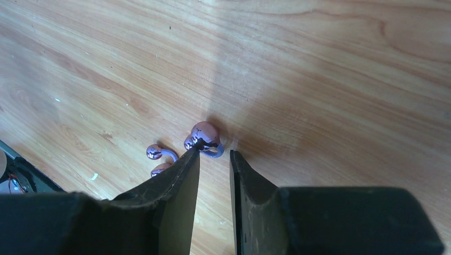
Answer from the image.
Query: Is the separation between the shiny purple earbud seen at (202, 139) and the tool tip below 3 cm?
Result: Yes.
